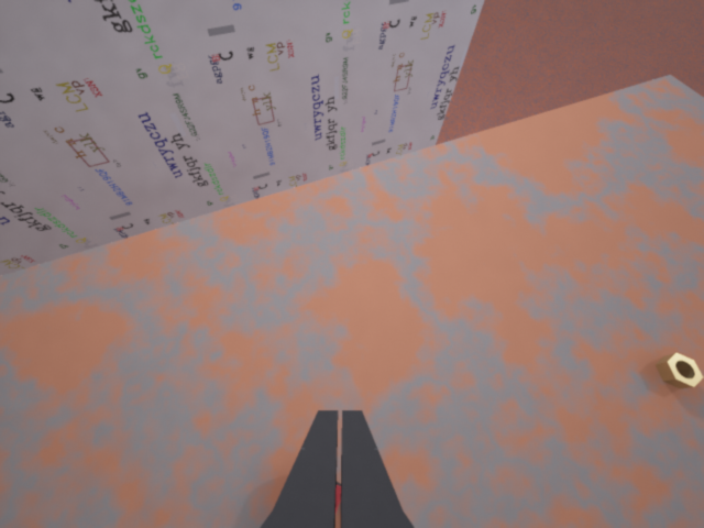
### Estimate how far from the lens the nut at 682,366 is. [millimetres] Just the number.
188

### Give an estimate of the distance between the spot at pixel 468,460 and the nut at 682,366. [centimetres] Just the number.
14.0

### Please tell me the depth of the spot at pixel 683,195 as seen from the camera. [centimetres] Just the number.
25.8

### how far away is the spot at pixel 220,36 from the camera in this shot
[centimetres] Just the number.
41.3

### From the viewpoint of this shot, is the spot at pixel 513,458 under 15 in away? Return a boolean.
True

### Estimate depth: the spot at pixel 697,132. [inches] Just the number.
11.7

